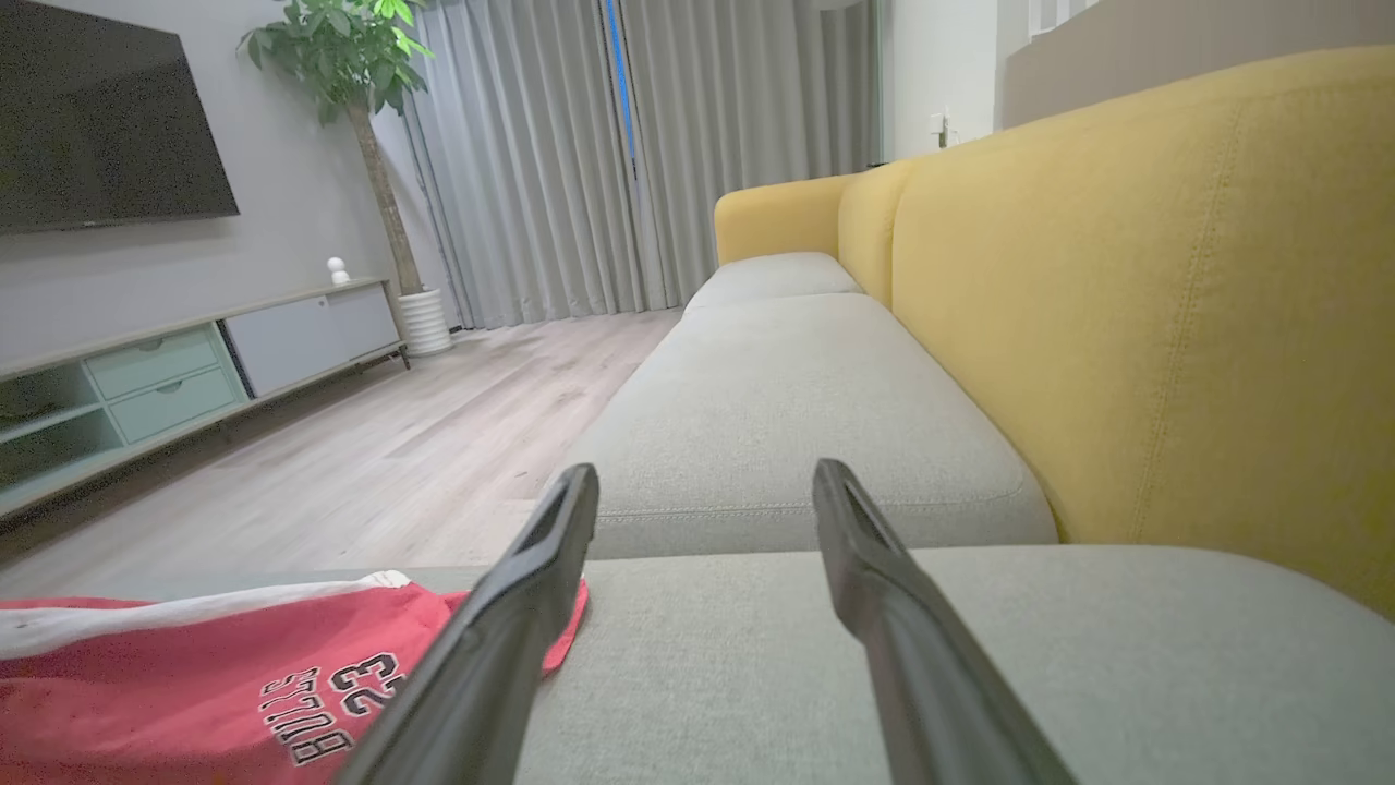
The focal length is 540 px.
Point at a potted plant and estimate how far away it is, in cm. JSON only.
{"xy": [341, 45], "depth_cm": 253.0}
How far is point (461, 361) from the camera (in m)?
2.91
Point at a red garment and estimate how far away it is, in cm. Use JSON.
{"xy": [225, 688], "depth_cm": 27.9}
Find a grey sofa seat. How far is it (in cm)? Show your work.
Pixel: (781, 383)
Endpoints: (586, 431), (985, 417)
Apparent span = √((985 − 586)² + (431 − 417)²) = 399 px
Physical span ≈ 51.1 cm
Distance from the camera = focal length × physical span ÷ apparent span = 540 × 51.1 ÷ 399 = 69.2 cm
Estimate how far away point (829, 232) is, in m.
2.49
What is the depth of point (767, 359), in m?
0.88
